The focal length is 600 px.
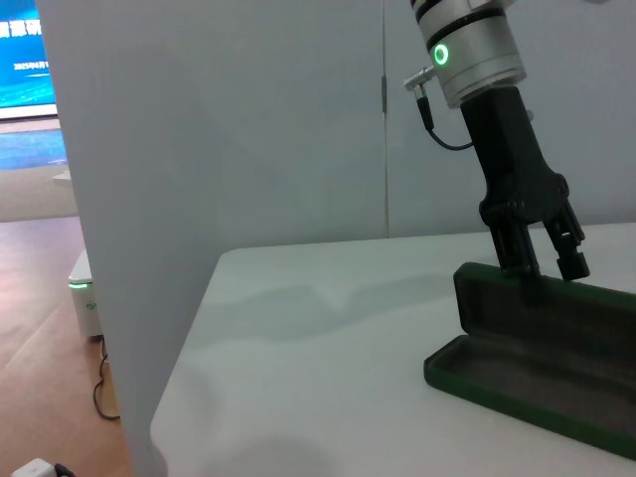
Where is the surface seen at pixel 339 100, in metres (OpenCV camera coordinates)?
(0.017, -0.170, 0.735)

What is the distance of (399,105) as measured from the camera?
0.740 metres

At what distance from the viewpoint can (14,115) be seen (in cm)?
499.7

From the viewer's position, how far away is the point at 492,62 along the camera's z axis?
0.414 meters

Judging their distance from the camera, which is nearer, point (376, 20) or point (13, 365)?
point (376, 20)

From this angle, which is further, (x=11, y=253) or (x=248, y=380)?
(x=11, y=253)

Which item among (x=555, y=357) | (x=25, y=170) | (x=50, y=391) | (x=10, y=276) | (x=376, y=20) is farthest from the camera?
(x=25, y=170)

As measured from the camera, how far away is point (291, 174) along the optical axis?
766 millimetres

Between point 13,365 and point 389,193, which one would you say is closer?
point 389,193

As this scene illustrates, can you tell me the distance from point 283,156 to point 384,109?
0.137 m

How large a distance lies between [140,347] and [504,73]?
0.630 m

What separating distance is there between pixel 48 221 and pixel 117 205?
9.944 feet

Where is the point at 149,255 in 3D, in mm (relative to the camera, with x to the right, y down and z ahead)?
(-232, 21, 798)

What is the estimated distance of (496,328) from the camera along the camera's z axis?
1.567 feet

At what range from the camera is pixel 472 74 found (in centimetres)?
41.9

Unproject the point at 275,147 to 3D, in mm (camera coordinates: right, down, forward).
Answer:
(-62, -116, 753)

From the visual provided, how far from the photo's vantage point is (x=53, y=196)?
3777mm

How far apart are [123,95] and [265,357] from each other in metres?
0.403

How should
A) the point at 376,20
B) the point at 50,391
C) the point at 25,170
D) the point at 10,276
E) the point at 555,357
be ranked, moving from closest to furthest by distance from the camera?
the point at 555,357, the point at 376,20, the point at 50,391, the point at 10,276, the point at 25,170

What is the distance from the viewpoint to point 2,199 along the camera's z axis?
3.754 meters

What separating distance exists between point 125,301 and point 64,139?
0.740ft

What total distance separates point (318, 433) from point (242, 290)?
0.832 ft

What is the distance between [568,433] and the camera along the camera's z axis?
389mm
